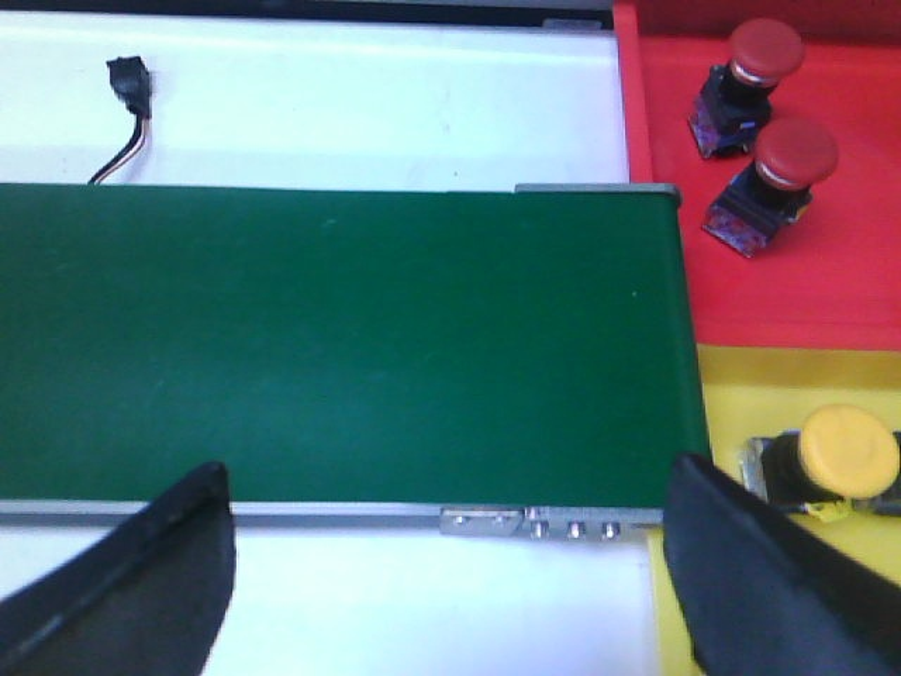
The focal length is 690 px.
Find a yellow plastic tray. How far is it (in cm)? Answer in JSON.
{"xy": [762, 390], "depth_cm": 36.4}
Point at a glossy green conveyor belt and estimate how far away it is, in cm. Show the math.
Position in the image: (455, 348)
Opposite edges: (352, 501), (355, 194)
Size in the image = √((355 - 352)² + (501 - 194)²) = 307 px
Physical size ≈ 14.0 cm
Distance = focal length · physical size / size in the image = 690 · 14.0 / 307 = 31.5 cm
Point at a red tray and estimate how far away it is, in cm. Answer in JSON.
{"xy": [824, 285], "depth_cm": 39.1}
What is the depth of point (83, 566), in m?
0.081
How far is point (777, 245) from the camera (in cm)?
40.1
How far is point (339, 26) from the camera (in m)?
0.461
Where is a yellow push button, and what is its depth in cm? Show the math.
Position in the image: (849, 454)
Opposite edges: (832, 492), (866, 411)
Size in the image = √((866 - 832)² + (492 - 411)²) = 88 px
Physical size ≈ 3.7 cm
Distance = focal length · physical size / size in the image = 690 · 3.7 / 88 = 29.0 cm
